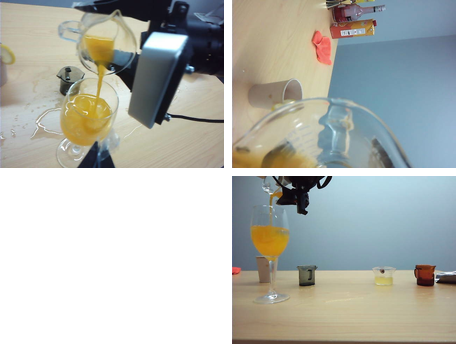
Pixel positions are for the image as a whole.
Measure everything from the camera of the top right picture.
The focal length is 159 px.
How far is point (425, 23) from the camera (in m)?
2.07
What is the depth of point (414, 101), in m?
1.69
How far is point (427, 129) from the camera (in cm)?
149.9
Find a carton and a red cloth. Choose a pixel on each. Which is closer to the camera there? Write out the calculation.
Carton: pixel (352, 28), depth ≈ 83.5 cm
Red cloth: pixel (322, 47), depth ≈ 69.0 cm
Comparison: 69.0 < 83.5
Closer to the camera: red cloth
